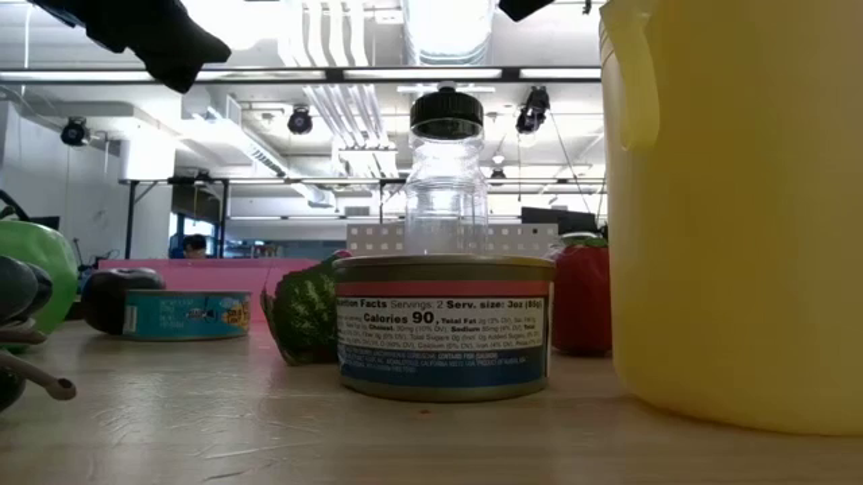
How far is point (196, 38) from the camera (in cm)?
32.7
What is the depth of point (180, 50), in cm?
32.6
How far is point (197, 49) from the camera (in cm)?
32.8
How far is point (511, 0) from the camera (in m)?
0.34
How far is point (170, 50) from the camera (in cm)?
32.8
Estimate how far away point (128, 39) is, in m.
0.32
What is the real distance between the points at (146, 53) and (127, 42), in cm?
2.2
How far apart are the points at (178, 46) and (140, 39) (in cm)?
2.4
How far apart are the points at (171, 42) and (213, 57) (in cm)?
2.8
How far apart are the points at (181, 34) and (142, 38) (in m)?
0.03
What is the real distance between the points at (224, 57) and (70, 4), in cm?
10.5
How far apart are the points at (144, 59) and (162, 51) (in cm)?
3.1
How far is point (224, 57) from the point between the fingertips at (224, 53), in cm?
0.3
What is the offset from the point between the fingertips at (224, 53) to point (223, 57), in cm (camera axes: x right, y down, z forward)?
0.0, 0.4, -0.3
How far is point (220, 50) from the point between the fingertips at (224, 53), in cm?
0.5
